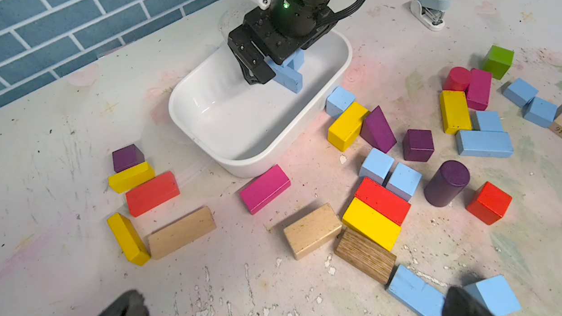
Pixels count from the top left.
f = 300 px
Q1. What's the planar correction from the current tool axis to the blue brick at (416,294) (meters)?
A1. 0.125 m to the right; 0.195 m down.

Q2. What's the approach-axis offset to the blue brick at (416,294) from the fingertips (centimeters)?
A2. 13.5 cm.

